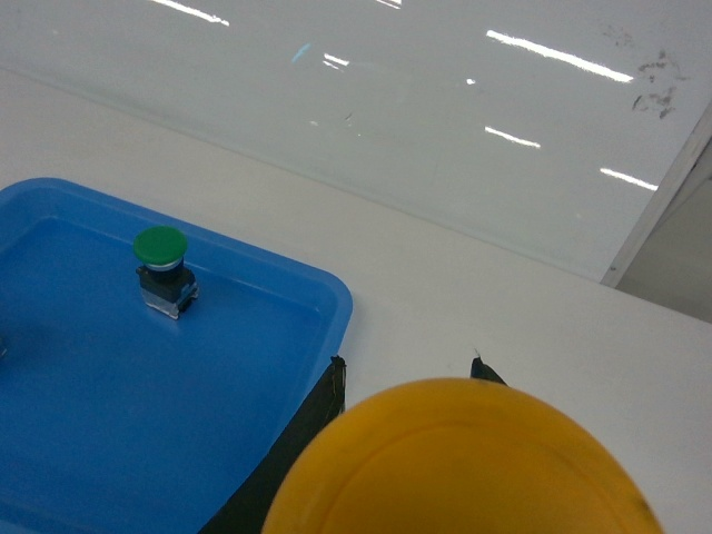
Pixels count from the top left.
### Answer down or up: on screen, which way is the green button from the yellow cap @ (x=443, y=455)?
up

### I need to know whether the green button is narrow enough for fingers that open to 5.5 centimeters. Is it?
yes

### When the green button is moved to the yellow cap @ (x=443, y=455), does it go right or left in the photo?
right

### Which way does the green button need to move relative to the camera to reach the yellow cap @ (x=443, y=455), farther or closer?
closer

